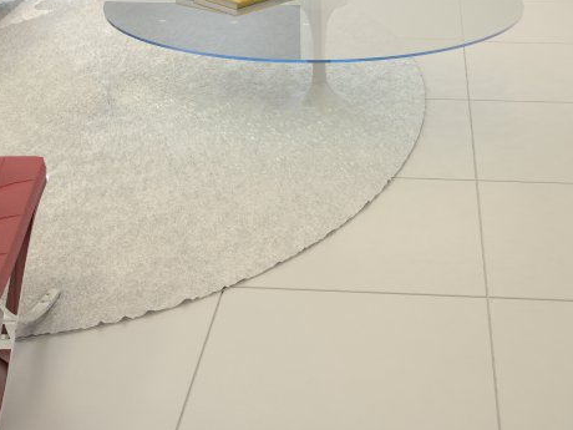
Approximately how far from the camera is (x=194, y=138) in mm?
3871

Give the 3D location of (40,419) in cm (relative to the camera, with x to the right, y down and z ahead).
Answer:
(-54, 44, 255)

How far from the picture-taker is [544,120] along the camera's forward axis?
3978 mm

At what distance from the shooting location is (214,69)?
177 inches

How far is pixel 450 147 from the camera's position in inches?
149

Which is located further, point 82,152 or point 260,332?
point 82,152

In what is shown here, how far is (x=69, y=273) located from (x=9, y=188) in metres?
0.44

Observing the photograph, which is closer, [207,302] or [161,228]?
[207,302]

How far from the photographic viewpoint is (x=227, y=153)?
3.76 meters

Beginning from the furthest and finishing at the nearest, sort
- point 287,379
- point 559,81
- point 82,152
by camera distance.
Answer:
point 559,81
point 82,152
point 287,379

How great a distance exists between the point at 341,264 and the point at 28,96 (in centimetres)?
174

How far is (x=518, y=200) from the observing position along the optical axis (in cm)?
342

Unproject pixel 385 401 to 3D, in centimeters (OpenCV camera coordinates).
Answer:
(22, 41, 257)

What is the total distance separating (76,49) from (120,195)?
147cm

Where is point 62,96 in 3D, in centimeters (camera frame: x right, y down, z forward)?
(-86, -46, 426)

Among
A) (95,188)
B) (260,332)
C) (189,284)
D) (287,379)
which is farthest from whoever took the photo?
(95,188)

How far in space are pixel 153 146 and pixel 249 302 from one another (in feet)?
3.46

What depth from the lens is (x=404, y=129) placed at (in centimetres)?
391

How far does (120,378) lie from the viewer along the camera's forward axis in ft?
8.77

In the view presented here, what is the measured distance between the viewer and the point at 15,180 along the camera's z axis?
275 cm

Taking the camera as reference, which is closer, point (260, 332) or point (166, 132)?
point (260, 332)

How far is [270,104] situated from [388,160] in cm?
64

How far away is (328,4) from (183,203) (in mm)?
999
